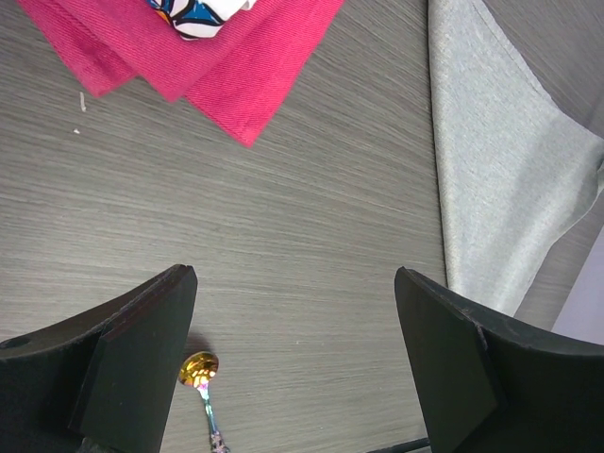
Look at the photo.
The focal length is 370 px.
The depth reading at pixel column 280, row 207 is 0.31m.
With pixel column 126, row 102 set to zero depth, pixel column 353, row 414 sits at 0.24m.
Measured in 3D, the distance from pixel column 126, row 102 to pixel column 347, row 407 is 0.41m.
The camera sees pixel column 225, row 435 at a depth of 0.36m.
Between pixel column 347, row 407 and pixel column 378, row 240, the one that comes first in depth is pixel column 378, row 240.
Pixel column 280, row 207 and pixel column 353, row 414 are 0.31m apart.
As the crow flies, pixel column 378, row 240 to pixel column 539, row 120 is 0.28m.
